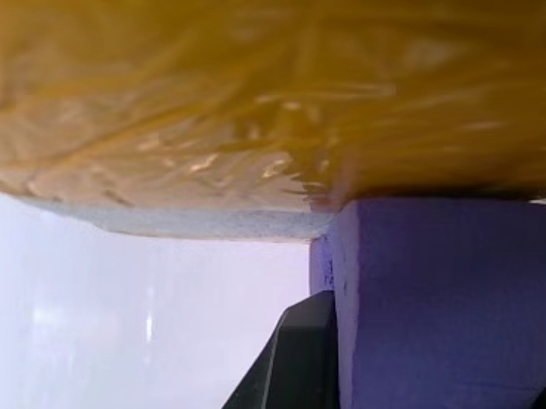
Please report the distance between the lens and the spot at pixel (477, 365).

5.9cm

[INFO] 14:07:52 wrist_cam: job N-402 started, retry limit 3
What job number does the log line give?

N-402

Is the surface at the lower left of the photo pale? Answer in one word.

Yes

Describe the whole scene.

This is a close-up in which a shiny, crinkled amber-brown covering fills the top of the view, with a greyish strip along its lower edge. At the lower right is a purple block-like shape with a dark angled part beside it. The lower left shows a pale, glossy surface with soft reflections.

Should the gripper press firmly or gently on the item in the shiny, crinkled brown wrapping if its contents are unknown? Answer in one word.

Gently

camera to the spot at pixel (545, 267) distance pls

5.8cm

